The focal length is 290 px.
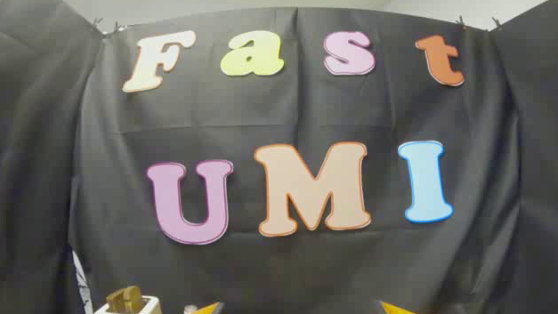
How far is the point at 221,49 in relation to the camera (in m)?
1.114

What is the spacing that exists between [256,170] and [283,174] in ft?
0.293

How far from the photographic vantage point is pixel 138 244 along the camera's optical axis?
2.986ft

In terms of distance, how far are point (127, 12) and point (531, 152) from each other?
285.9 centimetres

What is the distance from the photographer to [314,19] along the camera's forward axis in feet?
3.682

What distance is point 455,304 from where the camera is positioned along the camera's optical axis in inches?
28.56

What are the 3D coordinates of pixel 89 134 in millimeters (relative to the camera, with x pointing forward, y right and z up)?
(1033, -792, 134)

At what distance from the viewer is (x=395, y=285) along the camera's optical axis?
2.559 feet

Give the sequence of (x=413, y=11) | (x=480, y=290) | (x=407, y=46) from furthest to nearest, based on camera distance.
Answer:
1. (x=413, y=11)
2. (x=407, y=46)
3. (x=480, y=290)

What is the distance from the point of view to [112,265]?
2.935 feet

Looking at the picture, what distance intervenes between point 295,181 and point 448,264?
592 mm

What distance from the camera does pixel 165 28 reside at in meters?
1.194

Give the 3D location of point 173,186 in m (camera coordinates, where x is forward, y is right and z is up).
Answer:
(0.959, -0.367, -0.107)

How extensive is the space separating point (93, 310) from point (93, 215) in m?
0.459

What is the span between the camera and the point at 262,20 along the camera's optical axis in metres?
1.148

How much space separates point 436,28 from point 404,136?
0.657 m

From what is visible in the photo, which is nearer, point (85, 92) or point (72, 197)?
point (72, 197)

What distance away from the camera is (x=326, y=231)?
86.5 centimetres

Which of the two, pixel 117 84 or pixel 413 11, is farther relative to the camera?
pixel 413 11

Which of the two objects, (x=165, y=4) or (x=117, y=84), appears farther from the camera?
(x=165, y=4)

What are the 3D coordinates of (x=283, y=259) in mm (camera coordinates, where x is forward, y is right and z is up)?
(856, 10, -363)

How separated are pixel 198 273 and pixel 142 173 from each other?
452 mm

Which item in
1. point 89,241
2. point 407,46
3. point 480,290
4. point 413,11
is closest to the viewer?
point 480,290
